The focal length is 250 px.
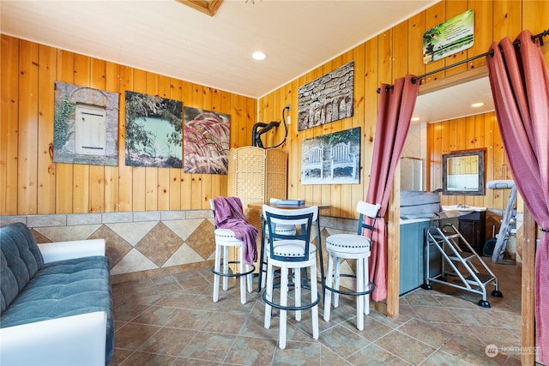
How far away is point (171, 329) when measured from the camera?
2102mm

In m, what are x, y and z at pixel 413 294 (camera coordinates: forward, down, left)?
(2.84, 1.25, -1.55)

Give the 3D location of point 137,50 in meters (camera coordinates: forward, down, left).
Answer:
(2.86, -1.50, 1.54)

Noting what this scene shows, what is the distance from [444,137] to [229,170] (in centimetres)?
419

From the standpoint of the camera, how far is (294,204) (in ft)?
8.81

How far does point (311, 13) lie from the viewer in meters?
2.22

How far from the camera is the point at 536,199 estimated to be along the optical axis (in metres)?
1.52

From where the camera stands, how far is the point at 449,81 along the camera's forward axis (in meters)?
1.98

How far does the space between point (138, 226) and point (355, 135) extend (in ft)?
9.53

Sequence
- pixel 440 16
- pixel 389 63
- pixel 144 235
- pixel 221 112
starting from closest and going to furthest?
pixel 440 16 → pixel 389 63 → pixel 144 235 → pixel 221 112

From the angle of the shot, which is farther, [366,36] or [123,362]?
[366,36]

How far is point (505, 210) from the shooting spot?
384 cm

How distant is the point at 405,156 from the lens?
441 centimetres

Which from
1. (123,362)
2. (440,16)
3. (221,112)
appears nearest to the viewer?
(123,362)

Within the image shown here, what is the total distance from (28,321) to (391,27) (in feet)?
11.2

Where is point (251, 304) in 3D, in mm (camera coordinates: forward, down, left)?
(2557, 1230, 230)

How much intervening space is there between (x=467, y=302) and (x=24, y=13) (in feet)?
16.7

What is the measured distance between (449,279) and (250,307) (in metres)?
2.63

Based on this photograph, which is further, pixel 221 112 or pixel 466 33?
pixel 221 112

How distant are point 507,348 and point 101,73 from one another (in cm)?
474

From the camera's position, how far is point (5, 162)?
2.59m

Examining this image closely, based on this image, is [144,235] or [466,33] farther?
[144,235]

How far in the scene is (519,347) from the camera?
6.17 ft
